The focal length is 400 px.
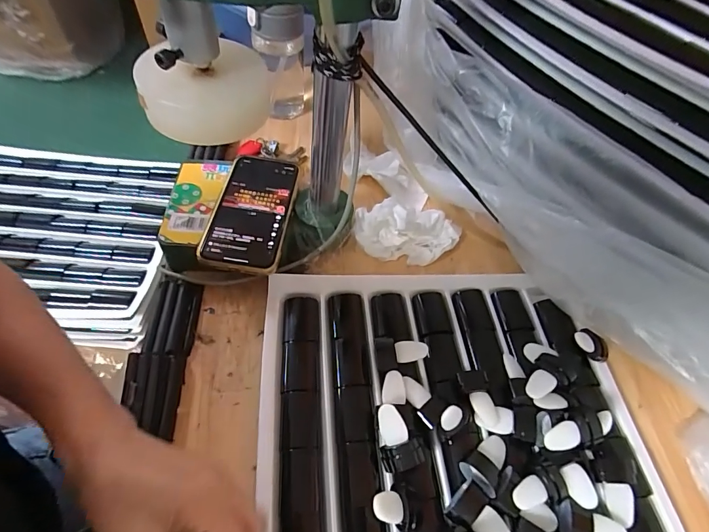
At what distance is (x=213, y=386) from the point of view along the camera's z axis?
0.362 metres

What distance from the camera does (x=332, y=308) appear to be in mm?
405

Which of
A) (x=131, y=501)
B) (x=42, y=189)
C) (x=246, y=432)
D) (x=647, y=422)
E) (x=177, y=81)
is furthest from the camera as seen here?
(x=42, y=189)

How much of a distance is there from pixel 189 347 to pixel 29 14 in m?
2.089

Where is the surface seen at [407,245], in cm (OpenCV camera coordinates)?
(6.2, -2.4, 46.7)

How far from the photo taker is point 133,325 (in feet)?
2.005

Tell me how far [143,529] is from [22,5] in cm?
225.2

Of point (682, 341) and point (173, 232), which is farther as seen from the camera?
point (173, 232)

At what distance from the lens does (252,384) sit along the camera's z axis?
367mm

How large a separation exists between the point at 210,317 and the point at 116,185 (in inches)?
19.36

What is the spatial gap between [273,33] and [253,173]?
0.640 feet

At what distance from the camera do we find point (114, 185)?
74.2 centimetres

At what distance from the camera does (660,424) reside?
0.389m

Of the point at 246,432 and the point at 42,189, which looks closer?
the point at 246,432

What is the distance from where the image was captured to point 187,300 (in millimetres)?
395

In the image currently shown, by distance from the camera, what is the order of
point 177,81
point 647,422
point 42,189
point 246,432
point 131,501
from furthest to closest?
point 42,189, point 647,422, point 246,432, point 177,81, point 131,501

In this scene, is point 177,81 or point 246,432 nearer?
point 177,81

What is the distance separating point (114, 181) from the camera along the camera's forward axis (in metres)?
0.748

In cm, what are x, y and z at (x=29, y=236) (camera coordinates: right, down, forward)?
(-54.5, -4.9, 66.7)

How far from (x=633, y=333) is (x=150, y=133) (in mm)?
2311

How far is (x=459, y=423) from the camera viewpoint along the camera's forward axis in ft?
1.072

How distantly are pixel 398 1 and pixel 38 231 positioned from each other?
708 millimetres

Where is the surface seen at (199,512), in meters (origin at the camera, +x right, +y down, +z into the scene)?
(-0.091, 0.145, 0.234)
